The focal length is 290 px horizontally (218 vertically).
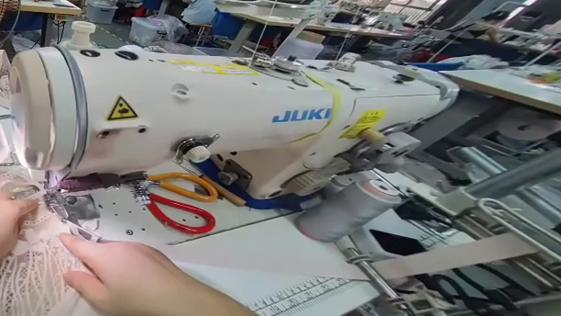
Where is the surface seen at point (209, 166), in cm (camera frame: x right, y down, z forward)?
(-8.8, 2.2, 46.3)

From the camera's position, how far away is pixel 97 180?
20.3cm

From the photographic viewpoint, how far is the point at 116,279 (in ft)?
0.70

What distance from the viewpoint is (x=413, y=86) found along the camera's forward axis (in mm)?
433

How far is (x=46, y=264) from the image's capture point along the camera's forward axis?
0.23m

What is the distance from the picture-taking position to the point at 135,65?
171 mm

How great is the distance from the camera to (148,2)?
319.0cm

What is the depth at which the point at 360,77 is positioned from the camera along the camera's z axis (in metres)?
0.39

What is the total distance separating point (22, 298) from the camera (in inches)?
7.63

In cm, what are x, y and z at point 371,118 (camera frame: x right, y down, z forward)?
(7.8, -5.4, 37.6)

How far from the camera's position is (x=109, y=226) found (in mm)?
308
